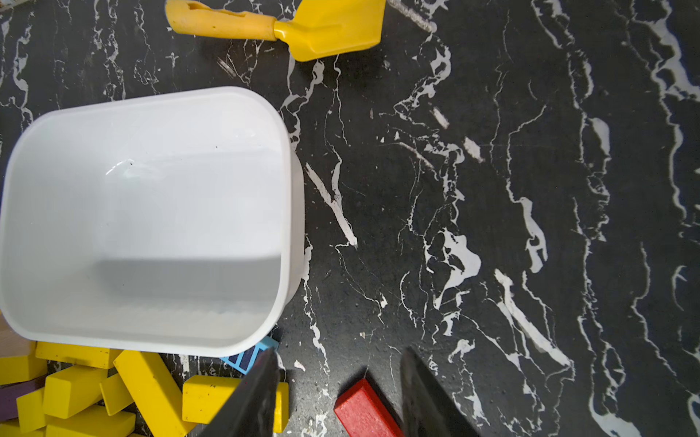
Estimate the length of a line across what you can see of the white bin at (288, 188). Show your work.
Actual size: about 16.3 cm
Opposite edges: (151, 96), (151, 350)
Size in the image = 350 - 96 = 254 px
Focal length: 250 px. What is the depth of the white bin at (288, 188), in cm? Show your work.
Distance = focal length * actual size / size in the image = 250 * 16.3 / 254 = 16.0 cm
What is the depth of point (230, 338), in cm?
16.1
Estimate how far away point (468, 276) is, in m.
0.188
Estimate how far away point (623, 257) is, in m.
0.170
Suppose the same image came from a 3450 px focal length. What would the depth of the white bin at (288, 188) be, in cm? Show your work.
Distance = focal length * actual size / size in the image = 3450 * 16.3 / 254 = 221.4 cm
